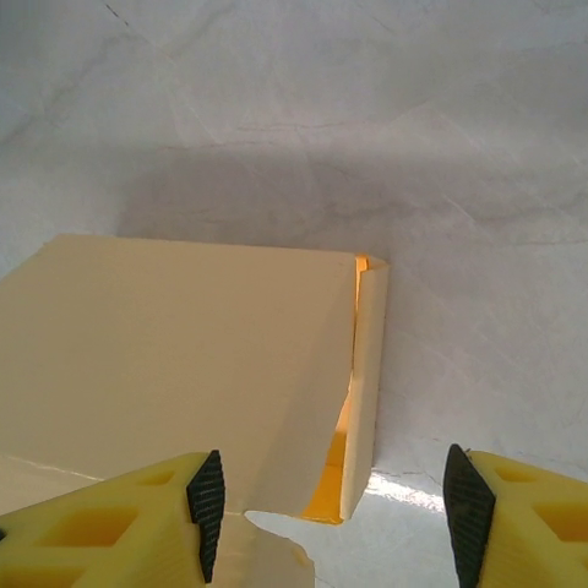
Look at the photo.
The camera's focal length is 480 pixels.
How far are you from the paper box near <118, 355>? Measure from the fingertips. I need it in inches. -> approx 3.6 inches
